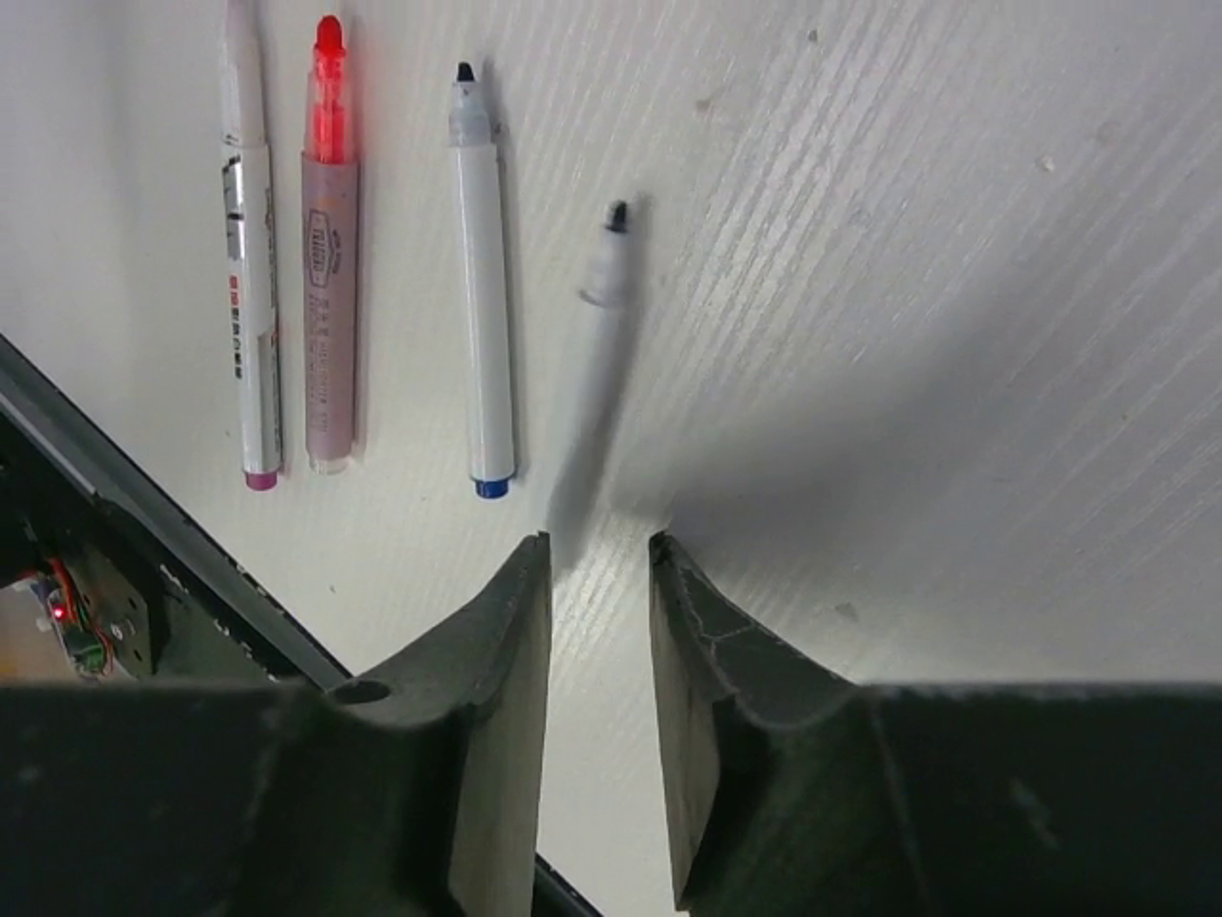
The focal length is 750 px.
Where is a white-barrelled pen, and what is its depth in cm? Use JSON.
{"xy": [472, 151], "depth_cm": 13.2}
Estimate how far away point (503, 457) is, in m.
0.160
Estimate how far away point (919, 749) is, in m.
0.033
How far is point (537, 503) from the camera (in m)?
0.166
